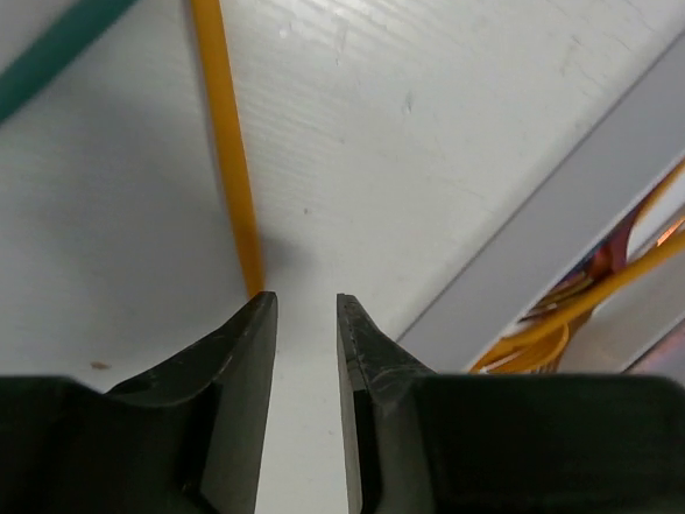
1. How far would I have to move to get from the teal handle @ 51,50 to the slim orange-gold handle @ 228,143 in a straight line, in inches?
2.1 in
2. How far would I have to move to get from the surface at 351,15 to the surface at 167,141 in a straight line, in inches?
2.7 in
3. How far would I have to move to get from the surface at 259,168 to the surface at 435,133 in a straight line, in inches?
2.6 in
4. How far would I have to move to get from the surface at 238,460 to the surface at 140,316 in a straight line, in inches?
3.9 in
5. Work out how far the surface at 238,460 is from the camera's viewpoint. Give it in inches.
3.5 in
6. Tell me: the surface at 435,133 or the teal handle @ 51,50, which is nearer the camera?
The teal handle @ 51,50
7. Is the surface at 570,48 out past 4.8 in from the camera?
Yes
